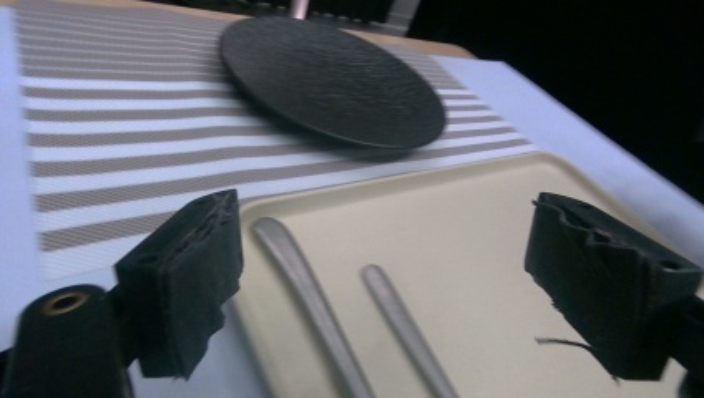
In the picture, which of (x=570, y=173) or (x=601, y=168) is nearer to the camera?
(x=570, y=173)

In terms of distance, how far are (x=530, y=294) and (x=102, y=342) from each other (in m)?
0.24

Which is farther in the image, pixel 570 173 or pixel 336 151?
pixel 570 173

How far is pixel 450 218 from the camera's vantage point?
0.859 feet

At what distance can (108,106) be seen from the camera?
8.81 inches

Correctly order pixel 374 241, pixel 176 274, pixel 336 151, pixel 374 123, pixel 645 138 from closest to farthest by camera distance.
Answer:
pixel 176 274
pixel 374 241
pixel 336 151
pixel 374 123
pixel 645 138

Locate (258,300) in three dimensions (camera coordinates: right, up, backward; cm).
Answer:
(-4.3, -4.7, -16.6)

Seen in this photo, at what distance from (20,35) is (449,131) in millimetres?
349

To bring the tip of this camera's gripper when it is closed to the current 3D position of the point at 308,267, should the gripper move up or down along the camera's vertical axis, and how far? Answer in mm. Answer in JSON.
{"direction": "down", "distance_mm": 28}

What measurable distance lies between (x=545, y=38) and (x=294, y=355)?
1.34 meters

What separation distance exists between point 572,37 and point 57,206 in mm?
1342

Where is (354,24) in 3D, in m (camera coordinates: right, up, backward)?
(0.015, 1.206, -2.465)

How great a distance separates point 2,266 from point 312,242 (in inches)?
5.16

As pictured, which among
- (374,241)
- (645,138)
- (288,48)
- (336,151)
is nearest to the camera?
(374,241)

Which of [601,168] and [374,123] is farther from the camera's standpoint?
[601,168]

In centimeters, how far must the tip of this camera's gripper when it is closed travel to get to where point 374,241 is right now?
10.7

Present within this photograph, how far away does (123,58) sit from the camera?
265 millimetres

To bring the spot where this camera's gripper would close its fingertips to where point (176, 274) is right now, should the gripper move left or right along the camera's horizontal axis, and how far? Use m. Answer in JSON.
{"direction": "left", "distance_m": 0.042}

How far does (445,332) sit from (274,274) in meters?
0.10

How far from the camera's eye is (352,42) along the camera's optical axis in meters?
0.39

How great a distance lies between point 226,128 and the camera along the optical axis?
0.25m

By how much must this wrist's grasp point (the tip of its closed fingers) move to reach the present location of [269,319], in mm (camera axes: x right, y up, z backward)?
(-47, -46, -48)

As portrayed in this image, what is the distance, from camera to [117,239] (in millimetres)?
166

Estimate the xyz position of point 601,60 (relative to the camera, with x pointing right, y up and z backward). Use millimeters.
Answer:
(739, 412, -1058)

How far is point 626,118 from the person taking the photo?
1039mm

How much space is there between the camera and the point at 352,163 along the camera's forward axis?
0.27 metres

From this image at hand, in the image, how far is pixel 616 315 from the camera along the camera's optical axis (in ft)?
0.22
